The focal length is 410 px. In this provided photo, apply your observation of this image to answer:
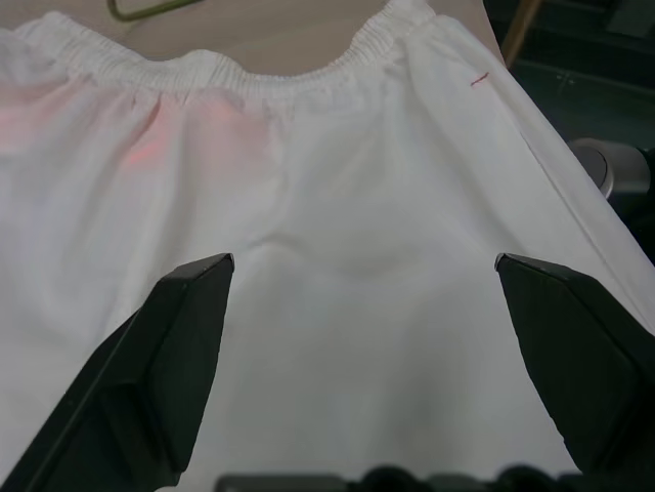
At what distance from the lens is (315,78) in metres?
0.245

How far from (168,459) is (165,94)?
22.4 cm

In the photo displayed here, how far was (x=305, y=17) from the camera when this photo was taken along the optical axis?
0.290 m

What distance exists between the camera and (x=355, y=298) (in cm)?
18.9

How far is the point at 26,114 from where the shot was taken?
236mm

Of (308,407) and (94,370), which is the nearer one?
(94,370)

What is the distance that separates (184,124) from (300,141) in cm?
6.8

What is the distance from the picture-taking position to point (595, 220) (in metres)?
0.183

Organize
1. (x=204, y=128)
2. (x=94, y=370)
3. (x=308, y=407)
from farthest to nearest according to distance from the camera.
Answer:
(x=204, y=128) > (x=308, y=407) > (x=94, y=370)

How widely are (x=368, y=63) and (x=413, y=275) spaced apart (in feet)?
0.447

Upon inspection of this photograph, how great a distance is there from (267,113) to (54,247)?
13.3 cm

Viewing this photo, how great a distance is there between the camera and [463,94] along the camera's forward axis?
0.762ft

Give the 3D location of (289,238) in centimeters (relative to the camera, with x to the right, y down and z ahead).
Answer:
(-1.9, -0.4, 20.2)

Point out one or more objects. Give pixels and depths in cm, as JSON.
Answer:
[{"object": "shorts", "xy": [339, 256], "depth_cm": 19.9}]

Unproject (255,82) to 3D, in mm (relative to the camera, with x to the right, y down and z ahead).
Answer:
(-44, -100, 245)

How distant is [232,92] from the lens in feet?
0.794

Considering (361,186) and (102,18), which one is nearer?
(361,186)

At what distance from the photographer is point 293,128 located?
0.753ft
